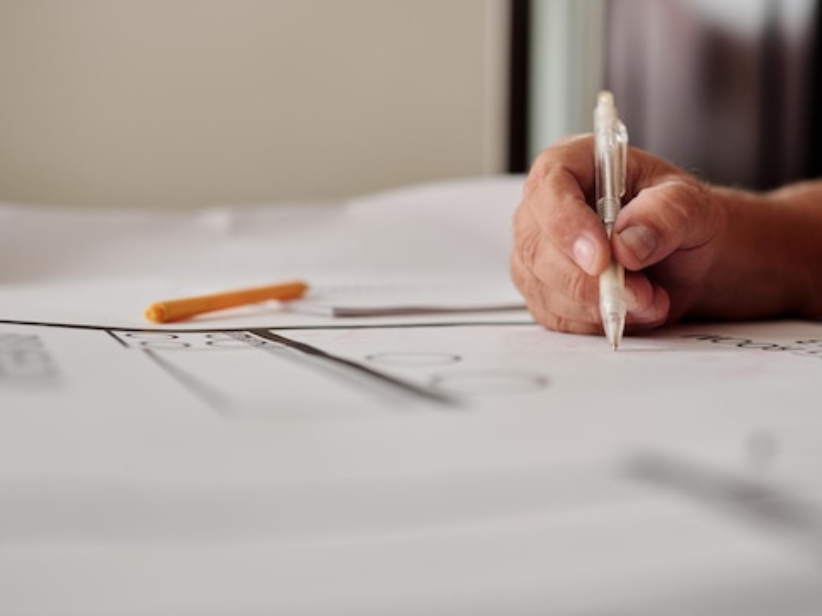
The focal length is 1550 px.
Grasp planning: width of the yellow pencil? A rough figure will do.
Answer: 0.01 meters
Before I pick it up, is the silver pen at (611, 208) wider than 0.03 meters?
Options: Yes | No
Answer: No
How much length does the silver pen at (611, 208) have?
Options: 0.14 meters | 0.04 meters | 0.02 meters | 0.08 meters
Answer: 0.14 meters
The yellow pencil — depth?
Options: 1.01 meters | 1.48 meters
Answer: 1.01 meters
